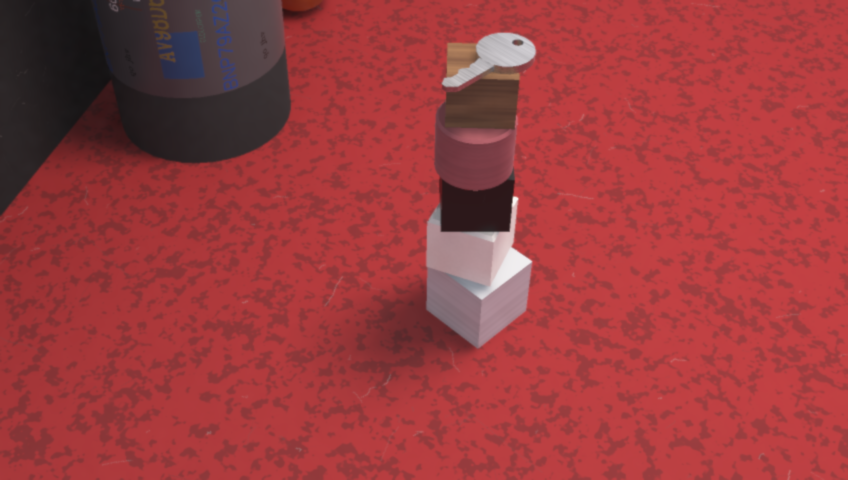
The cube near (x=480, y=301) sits 40.0 centimetres from the camera.
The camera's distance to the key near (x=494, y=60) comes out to 33.9 centimetres.
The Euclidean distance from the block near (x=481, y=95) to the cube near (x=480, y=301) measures 9.4 centimetres.
